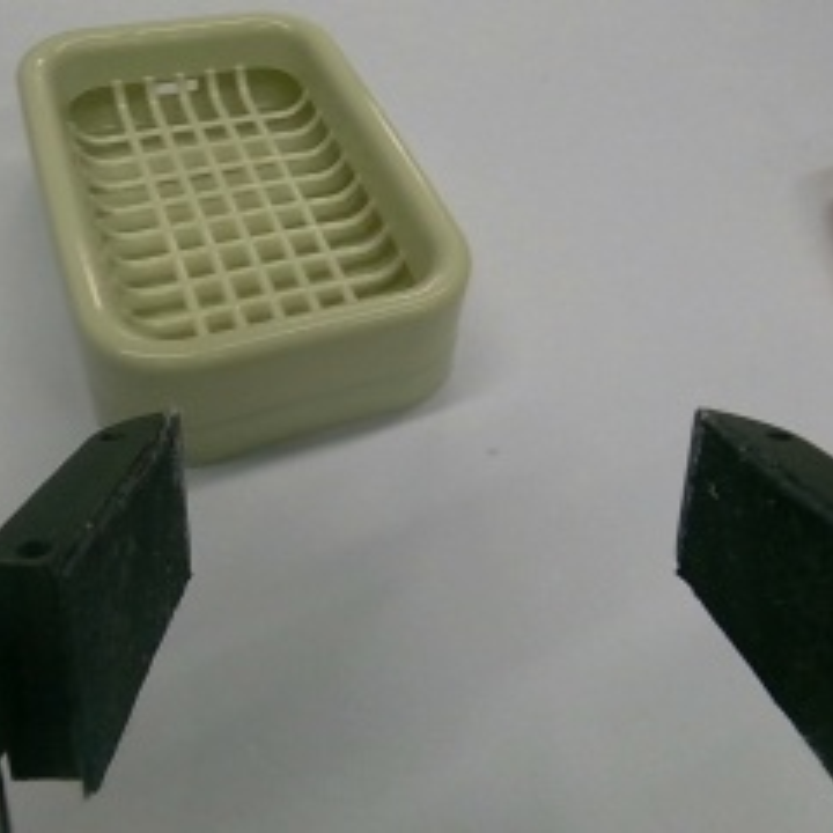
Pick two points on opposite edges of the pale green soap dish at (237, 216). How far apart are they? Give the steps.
Physical span: about 8.2 cm
Edge pixels: (63, 266), (423, 175)
Span in the image = sqrt((423 - 63)^2 + (266 - 175)^2) = 371 px
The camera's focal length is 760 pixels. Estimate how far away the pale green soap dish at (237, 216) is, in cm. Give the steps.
Distance = focal length * physical span / span in the image = 760 * 8.2 / 371 = 16.8 cm
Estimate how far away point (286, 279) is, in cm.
17.7
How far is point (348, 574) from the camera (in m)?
0.151
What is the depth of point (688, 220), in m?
0.227
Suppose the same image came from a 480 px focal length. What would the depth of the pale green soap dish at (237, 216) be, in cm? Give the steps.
Distance = focal length * physical span / span in the image = 480 * 8.2 / 371 = 10.6 cm
